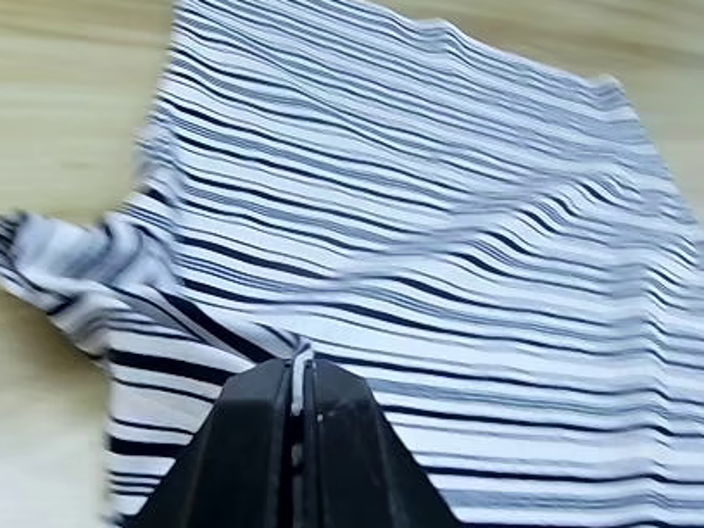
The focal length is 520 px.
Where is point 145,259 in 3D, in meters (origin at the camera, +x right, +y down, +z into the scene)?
(-0.057, -0.001, 0.144)

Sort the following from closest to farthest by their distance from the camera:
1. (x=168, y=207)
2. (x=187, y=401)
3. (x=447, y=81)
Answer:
(x=187, y=401) → (x=168, y=207) → (x=447, y=81)

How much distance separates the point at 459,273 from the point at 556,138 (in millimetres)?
164

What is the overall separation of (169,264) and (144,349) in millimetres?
44

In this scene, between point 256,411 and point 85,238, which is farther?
point 85,238

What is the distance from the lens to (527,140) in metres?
0.329

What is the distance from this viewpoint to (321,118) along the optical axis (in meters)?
0.259

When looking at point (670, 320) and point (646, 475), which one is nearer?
point (646, 475)

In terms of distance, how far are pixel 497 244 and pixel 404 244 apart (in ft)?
0.168

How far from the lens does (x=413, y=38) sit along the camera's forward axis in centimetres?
35.1

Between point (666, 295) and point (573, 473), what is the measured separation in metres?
0.137

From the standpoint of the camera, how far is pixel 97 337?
125 mm

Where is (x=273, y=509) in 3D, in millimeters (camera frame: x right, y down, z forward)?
(-9, 28, 56)

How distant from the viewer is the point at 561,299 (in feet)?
0.795

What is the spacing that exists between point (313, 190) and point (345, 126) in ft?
0.178

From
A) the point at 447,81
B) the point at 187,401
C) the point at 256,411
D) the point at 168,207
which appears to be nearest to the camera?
the point at 256,411

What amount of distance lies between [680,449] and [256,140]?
0.214m

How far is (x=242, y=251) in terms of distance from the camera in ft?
0.611

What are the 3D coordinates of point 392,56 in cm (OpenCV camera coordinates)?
(2.2, -11.7, 32.6)

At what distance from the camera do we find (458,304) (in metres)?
0.212

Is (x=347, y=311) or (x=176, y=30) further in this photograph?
(x=176, y=30)

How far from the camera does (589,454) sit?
18.9 cm

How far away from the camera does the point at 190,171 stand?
0.658 feet
